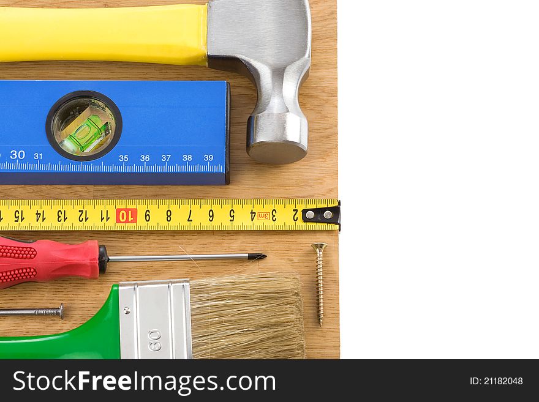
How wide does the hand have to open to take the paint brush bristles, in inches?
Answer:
2.0
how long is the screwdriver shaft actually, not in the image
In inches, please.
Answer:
3.0
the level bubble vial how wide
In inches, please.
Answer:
1.4
